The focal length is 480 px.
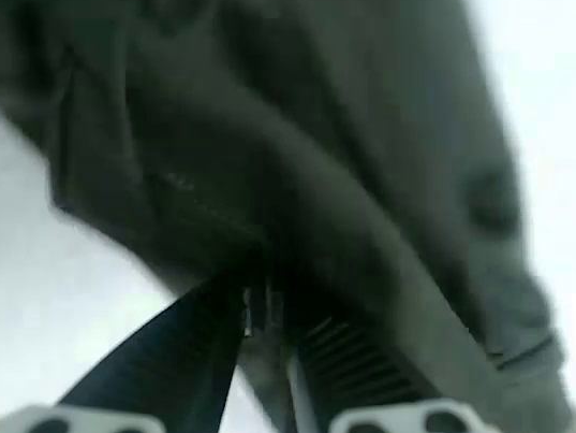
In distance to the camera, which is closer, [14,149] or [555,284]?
[14,149]

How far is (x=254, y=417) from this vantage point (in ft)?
0.50

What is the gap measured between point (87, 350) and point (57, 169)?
0.05 m

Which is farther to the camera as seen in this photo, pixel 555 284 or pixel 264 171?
pixel 555 284

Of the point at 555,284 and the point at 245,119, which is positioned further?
the point at 555,284

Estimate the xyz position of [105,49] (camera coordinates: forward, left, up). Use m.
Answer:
(0.120, 0.045, 0.041)

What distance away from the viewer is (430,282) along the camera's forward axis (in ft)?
0.48

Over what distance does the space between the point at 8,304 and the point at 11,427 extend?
0.07 meters

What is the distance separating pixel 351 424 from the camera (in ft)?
0.24

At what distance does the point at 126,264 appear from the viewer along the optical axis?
0.13 m

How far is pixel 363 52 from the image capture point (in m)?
0.13

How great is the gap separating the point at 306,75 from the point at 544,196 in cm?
8.4

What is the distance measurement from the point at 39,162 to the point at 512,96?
5.15 inches

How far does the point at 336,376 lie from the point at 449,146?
0.260ft

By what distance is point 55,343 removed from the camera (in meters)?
0.14

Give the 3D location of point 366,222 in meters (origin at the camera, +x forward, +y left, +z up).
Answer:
(0.139, -0.023, -0.002)

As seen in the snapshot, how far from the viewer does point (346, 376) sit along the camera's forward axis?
0.09 metres

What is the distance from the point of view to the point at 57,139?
123mm

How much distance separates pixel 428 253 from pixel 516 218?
0.03 meters

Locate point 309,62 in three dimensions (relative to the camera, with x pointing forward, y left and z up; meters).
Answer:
(0.126, -0.006, 0.040)

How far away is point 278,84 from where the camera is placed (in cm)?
12.8
